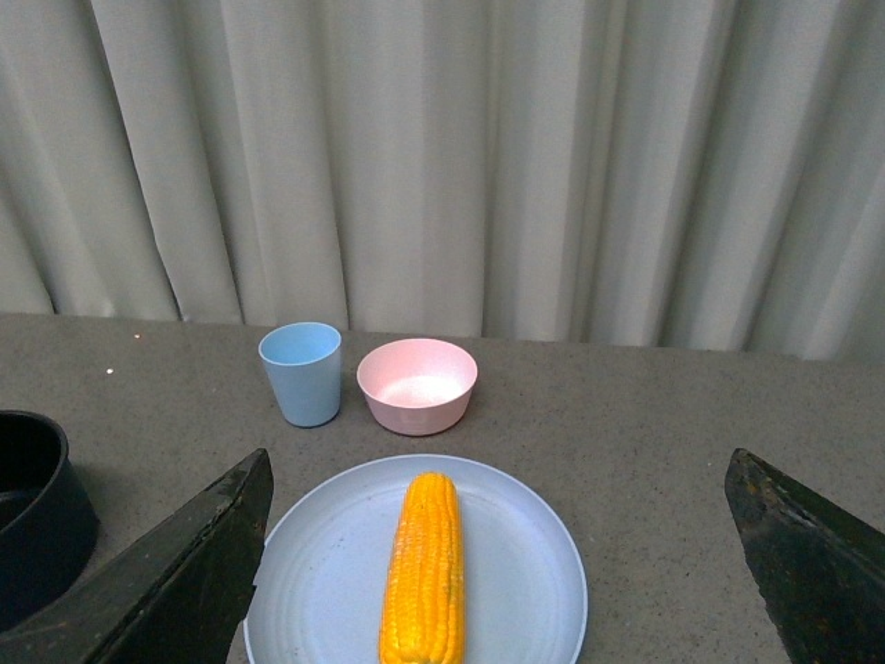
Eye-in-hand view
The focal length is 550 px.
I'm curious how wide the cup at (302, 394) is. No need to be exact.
Roughly 7 cm.

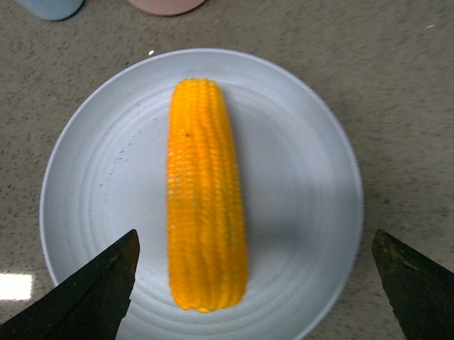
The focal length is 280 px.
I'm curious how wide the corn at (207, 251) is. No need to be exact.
Roughly 5 cm.

